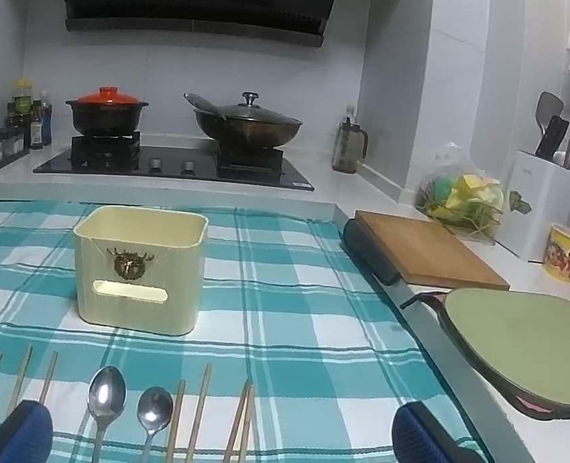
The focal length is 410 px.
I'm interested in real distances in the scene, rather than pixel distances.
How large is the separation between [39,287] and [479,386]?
0.61 meters

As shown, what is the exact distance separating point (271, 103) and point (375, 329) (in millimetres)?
1078

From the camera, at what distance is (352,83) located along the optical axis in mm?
1485

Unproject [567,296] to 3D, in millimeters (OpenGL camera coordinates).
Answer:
(623, -115, -736)

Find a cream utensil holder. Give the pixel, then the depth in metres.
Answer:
(139, 271), 0.464 metres

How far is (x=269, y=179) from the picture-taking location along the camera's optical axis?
1.13 m

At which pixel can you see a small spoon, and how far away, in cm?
[145, 461], 30.9 cm

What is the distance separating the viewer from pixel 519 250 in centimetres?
90.1

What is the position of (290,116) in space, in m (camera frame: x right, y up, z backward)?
(0.027, 0.428, -1.493)

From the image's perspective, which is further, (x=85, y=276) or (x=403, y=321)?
(x=403, y=321)

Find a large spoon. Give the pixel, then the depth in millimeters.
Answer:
(98, 447), 308 millimeters

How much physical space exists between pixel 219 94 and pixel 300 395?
48.21 inches

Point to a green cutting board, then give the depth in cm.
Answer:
(546, 347), 47.8 cm

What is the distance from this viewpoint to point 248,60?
1.40 m

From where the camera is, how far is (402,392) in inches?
18.40

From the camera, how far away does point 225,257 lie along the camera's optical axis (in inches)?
29.55

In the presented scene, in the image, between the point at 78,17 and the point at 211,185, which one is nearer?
the point at 211,185

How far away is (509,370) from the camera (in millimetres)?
413

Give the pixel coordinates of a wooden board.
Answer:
(426, 250)

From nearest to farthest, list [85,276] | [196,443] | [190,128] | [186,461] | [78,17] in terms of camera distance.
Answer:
[186,461] < [196,443] < [85,276] < [78,17] < [190,128]

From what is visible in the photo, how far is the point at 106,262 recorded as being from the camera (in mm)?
460

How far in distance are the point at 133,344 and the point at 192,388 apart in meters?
0.10
